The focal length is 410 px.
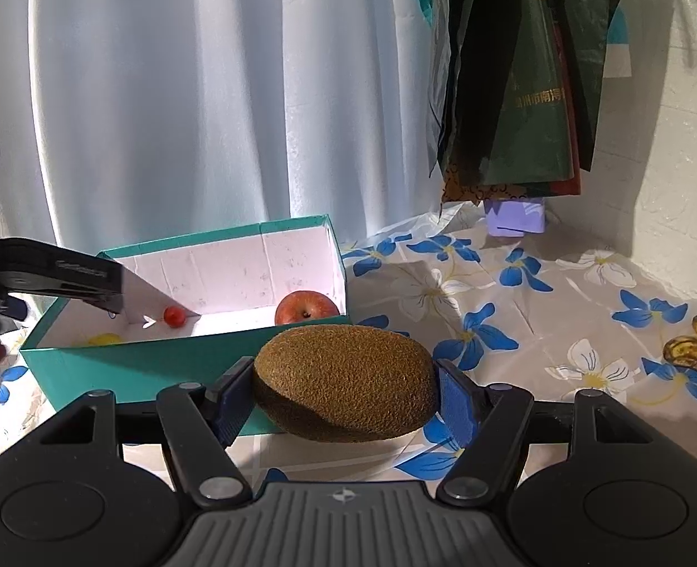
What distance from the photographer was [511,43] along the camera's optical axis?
0.325 meters

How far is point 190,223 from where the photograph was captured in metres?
0.555

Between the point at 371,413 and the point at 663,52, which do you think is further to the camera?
the point at 663,52

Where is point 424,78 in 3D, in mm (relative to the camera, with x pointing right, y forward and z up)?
(111, 542, 294)

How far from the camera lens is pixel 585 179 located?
538 mm

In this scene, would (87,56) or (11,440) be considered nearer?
(11,440)

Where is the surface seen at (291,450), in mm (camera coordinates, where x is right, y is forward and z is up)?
(-45, 313, -134)

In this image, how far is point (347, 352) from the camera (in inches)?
4.86

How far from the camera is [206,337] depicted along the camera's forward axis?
10.75 inches

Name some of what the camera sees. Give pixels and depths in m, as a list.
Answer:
- brown kiwi (345,377): 0.118 m
- box (126,366): 0.279 m
- flowered tablecloth (532,315): 0.429 m

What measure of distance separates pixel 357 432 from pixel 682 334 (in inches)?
17.10

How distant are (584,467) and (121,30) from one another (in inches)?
22.51

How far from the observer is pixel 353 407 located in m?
0.116

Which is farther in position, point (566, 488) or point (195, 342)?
point (195, 342)

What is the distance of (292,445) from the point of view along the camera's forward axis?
0.318m

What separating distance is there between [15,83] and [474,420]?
588mm

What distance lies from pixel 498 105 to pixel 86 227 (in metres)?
0.522

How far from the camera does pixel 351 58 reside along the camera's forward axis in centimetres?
49.7
